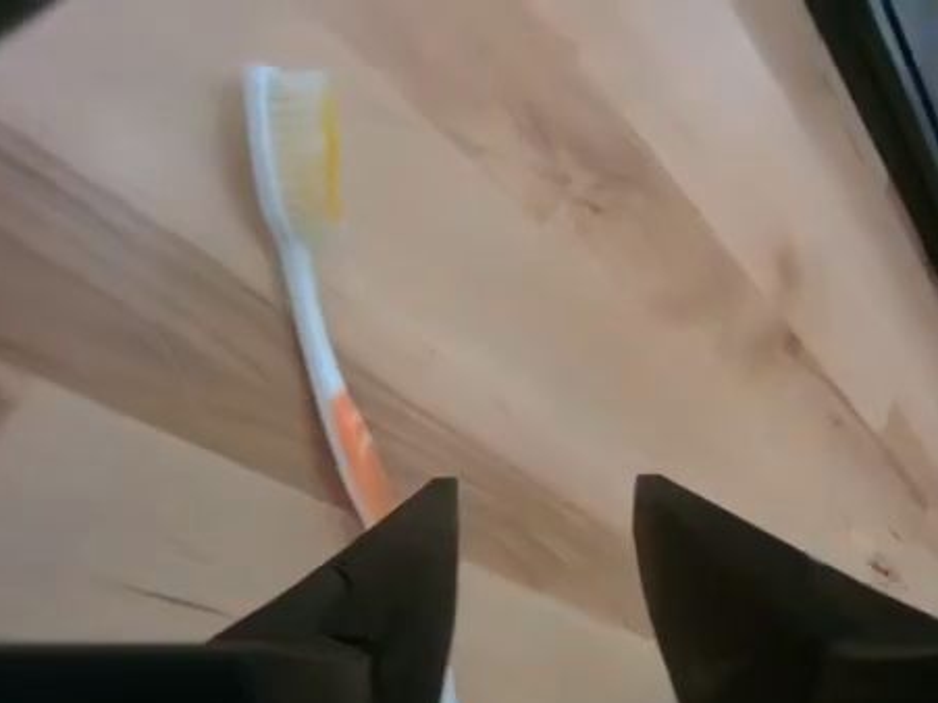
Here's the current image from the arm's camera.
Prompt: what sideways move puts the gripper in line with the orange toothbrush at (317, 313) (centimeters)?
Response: Just about 5 centimeters to the left.

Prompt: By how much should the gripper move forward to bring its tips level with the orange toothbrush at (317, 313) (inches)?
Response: 2 inches or so.

